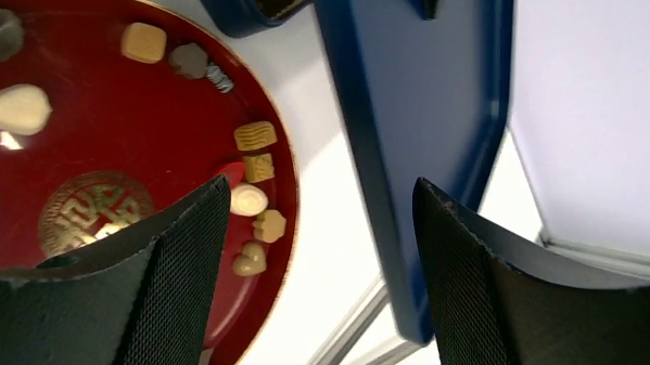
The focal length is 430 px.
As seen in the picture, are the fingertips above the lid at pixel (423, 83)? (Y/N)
N.
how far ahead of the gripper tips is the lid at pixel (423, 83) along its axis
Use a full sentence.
Counting only the direction the gripper points, the lid at pixel (423, 83) is ahead of the jaw tips by 43 mm.
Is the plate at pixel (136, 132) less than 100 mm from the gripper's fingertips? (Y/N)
N
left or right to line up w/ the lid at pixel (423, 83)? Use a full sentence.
Relative to my fingers, the lid at pixel (423, 83) is on my right.
